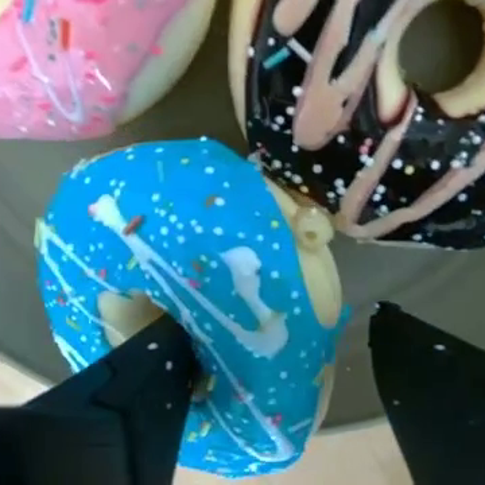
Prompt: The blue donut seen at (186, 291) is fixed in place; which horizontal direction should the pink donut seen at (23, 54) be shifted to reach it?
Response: Right

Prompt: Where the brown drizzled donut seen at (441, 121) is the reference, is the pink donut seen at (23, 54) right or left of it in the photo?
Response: Left

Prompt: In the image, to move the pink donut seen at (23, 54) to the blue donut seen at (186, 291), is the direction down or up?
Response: Down

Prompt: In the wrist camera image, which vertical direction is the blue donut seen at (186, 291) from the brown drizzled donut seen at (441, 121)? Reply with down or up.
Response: Down

